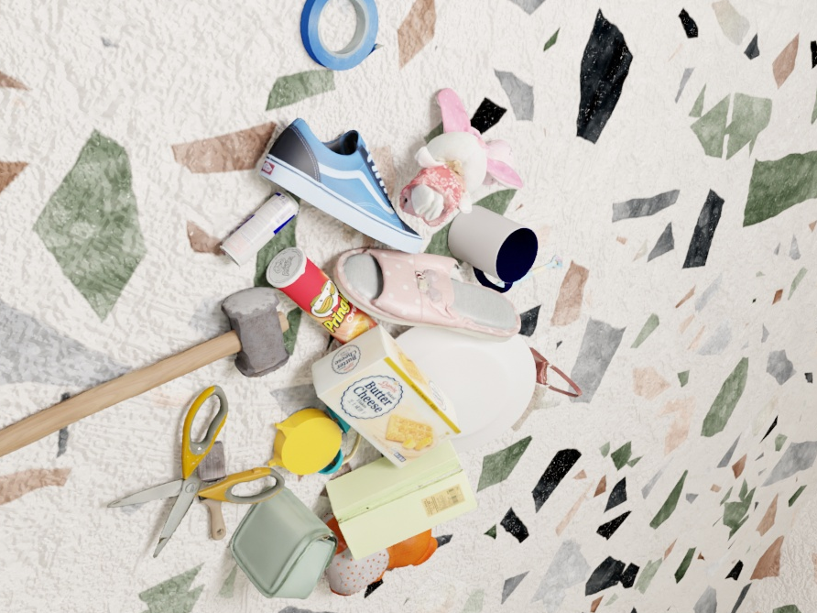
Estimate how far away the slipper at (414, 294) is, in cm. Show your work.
Edge pixels: (333, 278), (514, 306)
Real size across the line of sight ≈ 23.1 cm
Size in pixels = √((514 - 333)² + (306 - 278)²) = 183 px
Focal length ≈ 840 px
Distance from the camera = focal length × real size / size in pixels = 840 × 23.1 / 183 = 106.0 cm
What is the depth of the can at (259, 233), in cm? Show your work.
Edge pixels: (229, 256), (293, 197)
Real size across the line of sight ≈ 9.6 cm
Size in pixels = √((293 - 229)² + (256 - 197)²) = 87 px
Distance from the camera = focal length × real size / size in pixels = 840 × 9.6 / 87 = 92.7 cm
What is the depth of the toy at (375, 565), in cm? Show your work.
Edge pixels: (332, 556), (430, 556)
Real size across the line of sight ≈ 14.4 cm
Size in pixels = 430 - 332 = 98 px
Distance from the camera = focal length × real size / size in pixels = 840 × 14.4 / 98 = 123.4 cm
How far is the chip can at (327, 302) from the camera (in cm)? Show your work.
Edge pixels: (275, 256), (359, 336)
Real size across the line of sight ≈ 14.2 cm
Size in pixels = √((359 - 275)² + (336 - 256)²) = 116 px
Distance from the camera = focal length × real size / size in pixels = 840 × 14.2 / 116 = 102.8 cm
